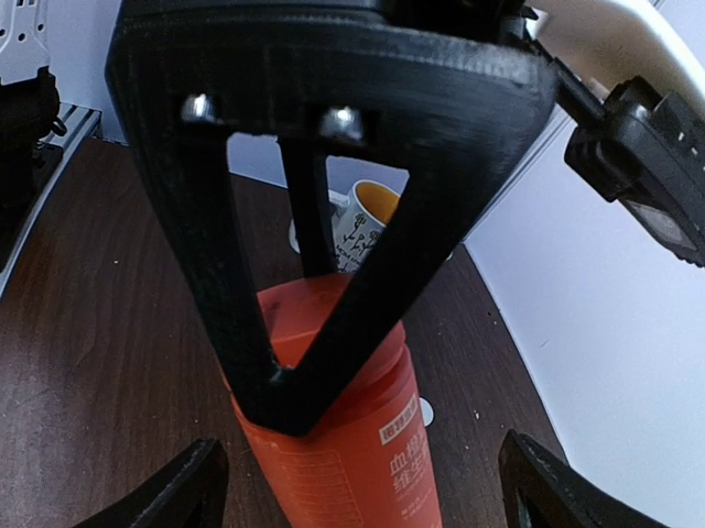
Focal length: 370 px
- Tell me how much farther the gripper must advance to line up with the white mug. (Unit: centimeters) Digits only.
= 30.6
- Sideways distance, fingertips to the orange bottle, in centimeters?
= 0.1 left
